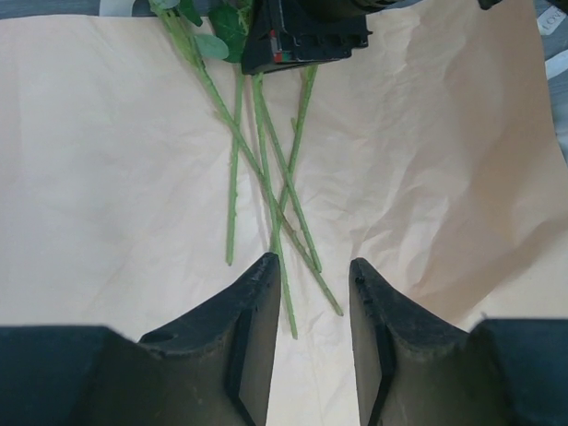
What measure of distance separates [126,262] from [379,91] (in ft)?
0.921

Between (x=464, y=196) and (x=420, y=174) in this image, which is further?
(x=420, y=174)

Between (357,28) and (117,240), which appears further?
(117,240)

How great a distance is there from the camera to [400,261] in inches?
14.75

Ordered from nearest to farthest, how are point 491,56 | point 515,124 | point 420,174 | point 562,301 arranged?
point 562,301, point 515,124, point 491,56, point 420,174

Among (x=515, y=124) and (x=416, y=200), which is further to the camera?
(x=416, y=200)

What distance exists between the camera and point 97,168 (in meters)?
0.341

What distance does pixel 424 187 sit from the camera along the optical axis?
36.5 centimetres

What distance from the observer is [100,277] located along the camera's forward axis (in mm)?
341

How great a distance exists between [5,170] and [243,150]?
0.187 metres

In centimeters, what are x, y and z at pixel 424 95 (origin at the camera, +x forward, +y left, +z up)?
(37.1, -13.5, 11.3)

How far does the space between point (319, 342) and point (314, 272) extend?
0.067 metres

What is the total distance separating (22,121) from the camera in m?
0.332

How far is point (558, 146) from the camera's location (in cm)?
25.6

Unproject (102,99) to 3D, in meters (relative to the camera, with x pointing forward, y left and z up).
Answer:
(0.344, 0.149, 0.095)

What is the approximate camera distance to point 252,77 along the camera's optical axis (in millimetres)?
368

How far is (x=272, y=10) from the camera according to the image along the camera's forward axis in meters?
0.245

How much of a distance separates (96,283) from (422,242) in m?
0.288

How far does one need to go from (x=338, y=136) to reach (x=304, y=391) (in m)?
0.244

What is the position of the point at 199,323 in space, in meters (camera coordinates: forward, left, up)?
(0.081, 0.017, -0.022)

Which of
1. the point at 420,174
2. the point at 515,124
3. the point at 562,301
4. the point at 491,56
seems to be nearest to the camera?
the point at 562,301

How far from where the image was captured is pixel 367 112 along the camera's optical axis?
1.268 feet

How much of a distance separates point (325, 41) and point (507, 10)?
0.166 metres
